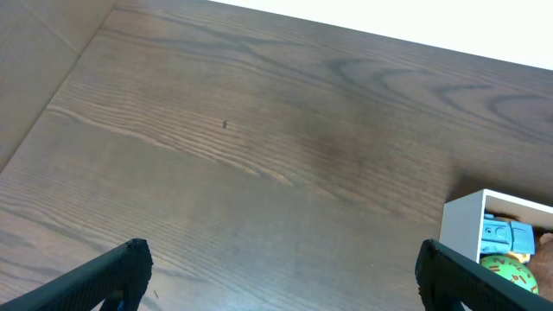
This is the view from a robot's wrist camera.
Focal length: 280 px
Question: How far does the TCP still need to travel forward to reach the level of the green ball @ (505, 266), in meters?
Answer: 0.177

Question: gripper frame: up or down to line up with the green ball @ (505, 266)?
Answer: down

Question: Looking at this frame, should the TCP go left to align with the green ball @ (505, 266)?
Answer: No.

